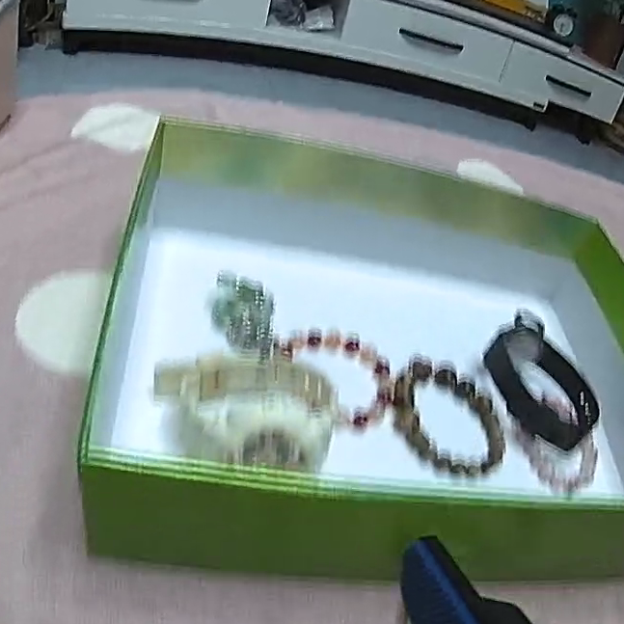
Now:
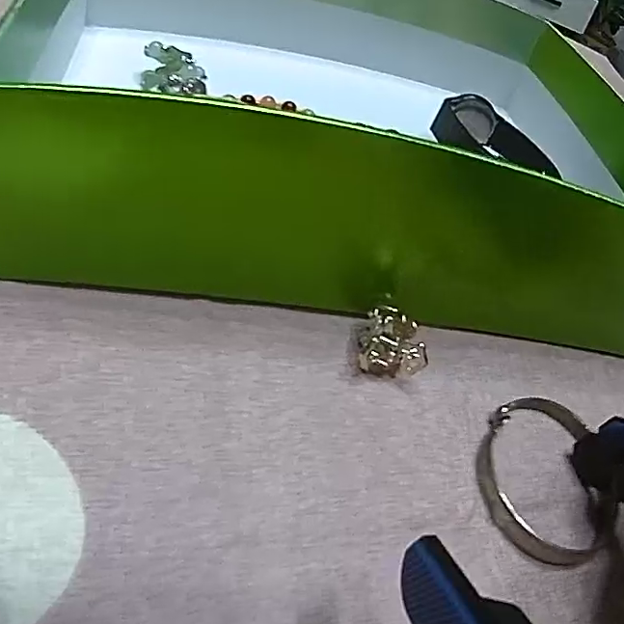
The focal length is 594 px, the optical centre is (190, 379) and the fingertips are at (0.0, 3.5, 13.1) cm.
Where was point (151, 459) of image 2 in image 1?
out of view
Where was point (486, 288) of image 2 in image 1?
[517, 554]
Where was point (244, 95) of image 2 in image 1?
[312, 338]
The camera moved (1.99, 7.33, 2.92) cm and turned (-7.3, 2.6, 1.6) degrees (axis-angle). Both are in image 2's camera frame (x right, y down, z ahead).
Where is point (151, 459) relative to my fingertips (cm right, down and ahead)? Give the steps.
Match in image 1: out of view, so can't triangulate
Depth by eye ≈ 16.1 cm
Right of the camera = (x − centre x) × depth ÷ focal length = (151 − 190) × 16.1 ÷ 594 = -1.1 cm
Down from the camera = (y − centre y) × depth ÷ focal length = (459 − 379) × 16.1 ÷ 594 = 2.2 cm
From the fingertips = (right, down, depth) − fingertips = (-1.1, 2.2, 16.1) − (0.0, 3.5, 13.1) = (-1.1, -1.3, 3.0) cm
Is that point where the fingertips would close? no
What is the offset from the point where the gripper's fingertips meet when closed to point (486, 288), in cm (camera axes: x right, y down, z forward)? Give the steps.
Match in image 1: (517, 554)
Lens distortion: too large to triangulate
Depth by eye ≈ 18.4 cm
Right of the camera ≈ 10.2 cm
Down from the camera ≈ -3.1 cm
From the fingertips = (right, down, depth) − fingertips = (10.2, -3.1, 18.4) − (0.0, 3.5, 13.1) = (10.2, -6.6, 5.3) cm
Is that point where the fingertips would close? no
